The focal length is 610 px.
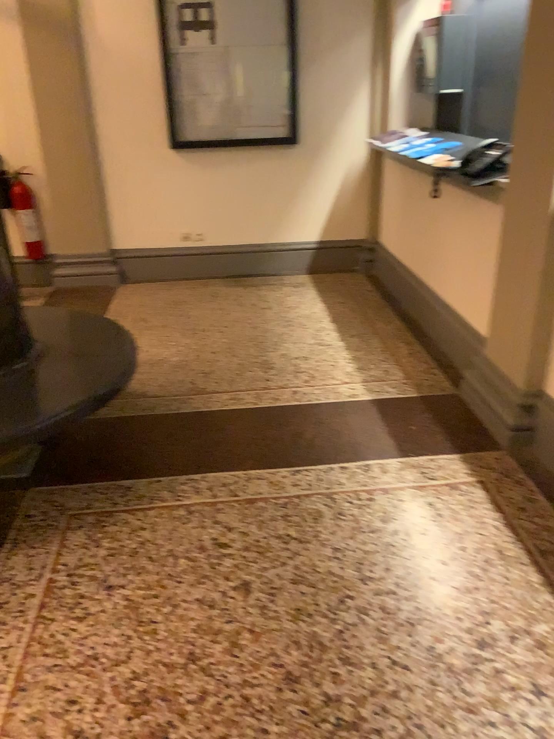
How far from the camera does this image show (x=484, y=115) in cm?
382

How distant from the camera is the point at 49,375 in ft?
7.59

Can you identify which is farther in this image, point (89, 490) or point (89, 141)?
point (89, 141)

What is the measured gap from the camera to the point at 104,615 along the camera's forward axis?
1.82 metres

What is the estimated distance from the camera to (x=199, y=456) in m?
2.58

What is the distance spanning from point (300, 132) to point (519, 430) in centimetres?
300

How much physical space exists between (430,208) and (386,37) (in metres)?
1.39

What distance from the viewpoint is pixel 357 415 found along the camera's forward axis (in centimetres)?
286

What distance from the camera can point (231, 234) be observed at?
16.2 ft

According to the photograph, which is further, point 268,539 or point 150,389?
point 150,389

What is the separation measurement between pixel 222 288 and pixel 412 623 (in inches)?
130

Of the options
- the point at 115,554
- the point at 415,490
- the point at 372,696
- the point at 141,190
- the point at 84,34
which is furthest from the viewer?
the point at 141,190

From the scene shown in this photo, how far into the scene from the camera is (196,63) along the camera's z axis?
173 inches

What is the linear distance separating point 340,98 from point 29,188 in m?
2.42

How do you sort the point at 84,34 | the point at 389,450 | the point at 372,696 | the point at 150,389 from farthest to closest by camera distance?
the point at 84,34
the point at 150,389
the point at 389,450
the point at 372,696

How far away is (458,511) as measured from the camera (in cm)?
221

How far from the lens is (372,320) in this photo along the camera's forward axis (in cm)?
401

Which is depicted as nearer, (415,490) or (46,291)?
(415,490)

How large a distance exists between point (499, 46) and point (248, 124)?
5.91 feet

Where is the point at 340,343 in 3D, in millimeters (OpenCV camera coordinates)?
(385, -106, 3646)

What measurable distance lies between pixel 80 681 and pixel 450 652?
99 centimetres

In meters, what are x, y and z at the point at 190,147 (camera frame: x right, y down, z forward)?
(-0.64, -1.62, 4.63)

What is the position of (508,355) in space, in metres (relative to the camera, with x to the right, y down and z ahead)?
(1.02, -0.03, 2.71)
